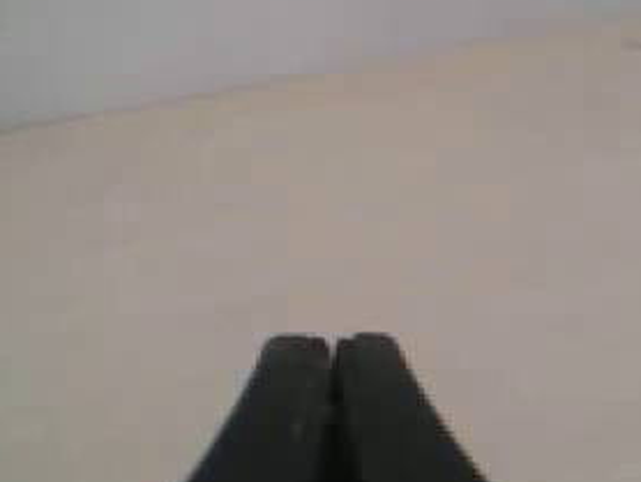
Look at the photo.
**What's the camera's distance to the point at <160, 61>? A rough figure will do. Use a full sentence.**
Measured from the camera, the point at <160, 61> is 68 cm away.

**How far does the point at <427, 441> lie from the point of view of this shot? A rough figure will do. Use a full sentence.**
The depth of the point at <427, 441> is 10 cm.

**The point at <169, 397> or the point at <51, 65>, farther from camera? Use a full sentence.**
Between the point at <51, 65> and the point at <169, 397>, the one that lies farther from the camera is the point at <51, 65>.

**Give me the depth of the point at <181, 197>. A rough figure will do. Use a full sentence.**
The point at <181, 197> has a depth from the camera of 60 cm.

